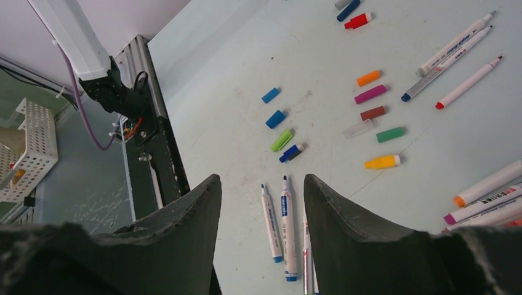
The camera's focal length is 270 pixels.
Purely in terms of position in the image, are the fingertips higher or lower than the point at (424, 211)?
In the image, the fingertips appear higher than the point at (424, 211).

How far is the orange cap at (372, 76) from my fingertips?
The gap between the jaw tips and the orange cap at (372, 76) is about 295 mm.

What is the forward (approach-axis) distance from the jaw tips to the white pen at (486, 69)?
Ignoring sideways offset, the white pen at (486, 69) is ahead of the fingertips along the gripper's axis by 183 mm.

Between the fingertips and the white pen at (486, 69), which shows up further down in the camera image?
The fingertips are further down in the camera image.

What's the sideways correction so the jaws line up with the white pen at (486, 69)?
The left/right displacement of the white pen at (486, 69) relative to the tool tip is 261 mm to the right.

